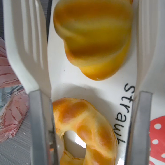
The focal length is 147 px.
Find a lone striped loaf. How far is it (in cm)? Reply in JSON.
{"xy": [93, 23], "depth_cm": 11.3}
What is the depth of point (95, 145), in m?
0.146
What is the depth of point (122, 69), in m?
0.146
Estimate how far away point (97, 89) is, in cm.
16.1
